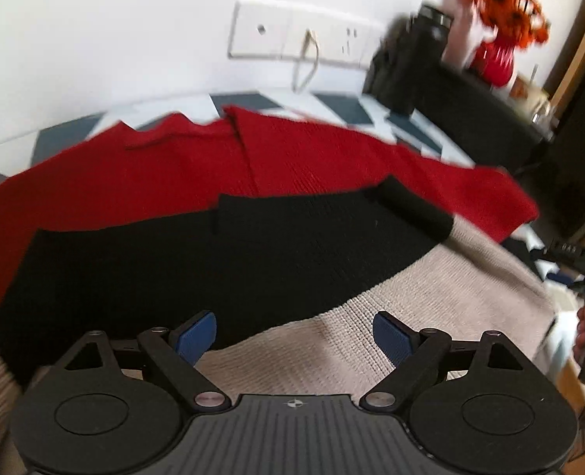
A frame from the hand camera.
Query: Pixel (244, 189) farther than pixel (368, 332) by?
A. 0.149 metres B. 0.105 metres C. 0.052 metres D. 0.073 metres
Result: D
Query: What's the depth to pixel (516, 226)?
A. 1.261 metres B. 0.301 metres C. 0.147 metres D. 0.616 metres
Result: B
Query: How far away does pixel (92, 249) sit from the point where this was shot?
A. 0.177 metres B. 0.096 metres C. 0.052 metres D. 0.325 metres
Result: A
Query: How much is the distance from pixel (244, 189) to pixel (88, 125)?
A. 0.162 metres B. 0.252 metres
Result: B
